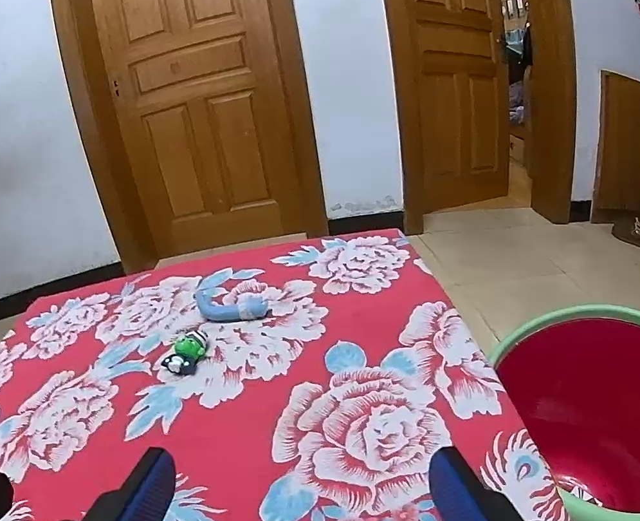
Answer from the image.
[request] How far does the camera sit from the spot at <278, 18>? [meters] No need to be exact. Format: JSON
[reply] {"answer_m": 1.35}
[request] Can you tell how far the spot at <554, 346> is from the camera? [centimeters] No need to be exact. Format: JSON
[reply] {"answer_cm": 34}
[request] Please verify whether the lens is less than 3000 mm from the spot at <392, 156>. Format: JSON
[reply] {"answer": true}
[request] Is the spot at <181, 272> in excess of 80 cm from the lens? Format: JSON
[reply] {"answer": false}
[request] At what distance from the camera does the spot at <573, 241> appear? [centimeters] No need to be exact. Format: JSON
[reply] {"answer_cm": 167}
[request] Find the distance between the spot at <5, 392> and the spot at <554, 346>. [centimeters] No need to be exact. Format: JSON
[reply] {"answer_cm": 57}
